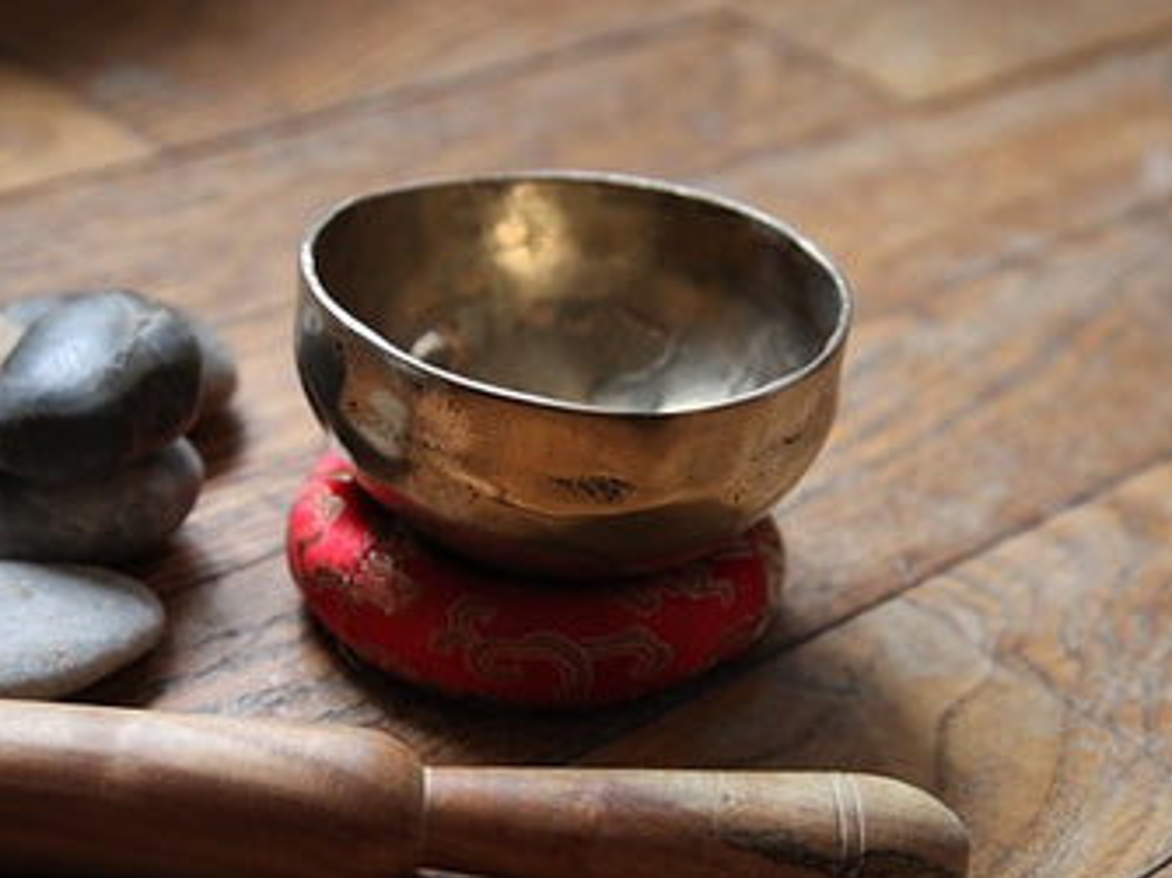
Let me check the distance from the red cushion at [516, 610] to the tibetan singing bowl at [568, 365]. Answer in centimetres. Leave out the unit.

8.3

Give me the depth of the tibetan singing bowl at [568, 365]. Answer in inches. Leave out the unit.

21.3

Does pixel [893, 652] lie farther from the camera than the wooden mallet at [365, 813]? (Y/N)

Y

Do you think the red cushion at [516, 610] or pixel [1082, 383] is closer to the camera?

red cushion at [516, 610]

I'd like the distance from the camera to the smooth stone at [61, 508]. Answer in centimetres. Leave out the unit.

49.1

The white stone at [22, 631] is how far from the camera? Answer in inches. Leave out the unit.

18.4

